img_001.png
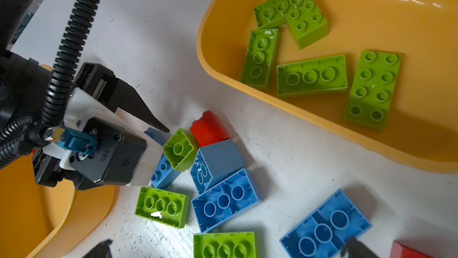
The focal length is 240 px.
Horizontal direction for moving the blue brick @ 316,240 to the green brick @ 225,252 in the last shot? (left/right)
left
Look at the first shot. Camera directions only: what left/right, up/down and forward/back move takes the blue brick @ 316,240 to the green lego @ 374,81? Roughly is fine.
6 cm to the right, 12 cm up, 2 cm forward
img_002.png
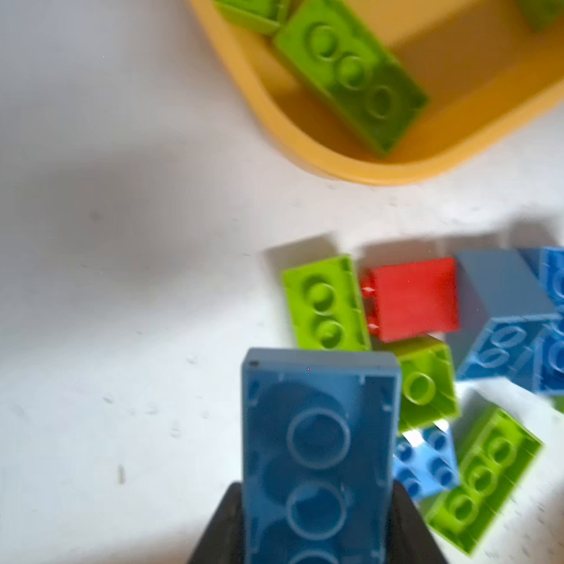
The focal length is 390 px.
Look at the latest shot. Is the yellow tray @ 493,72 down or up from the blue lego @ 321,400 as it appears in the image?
up
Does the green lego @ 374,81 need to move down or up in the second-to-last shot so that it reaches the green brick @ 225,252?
down
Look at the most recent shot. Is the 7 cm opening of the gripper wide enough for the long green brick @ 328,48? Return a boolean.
true
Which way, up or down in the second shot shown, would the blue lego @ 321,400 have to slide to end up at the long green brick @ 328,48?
up
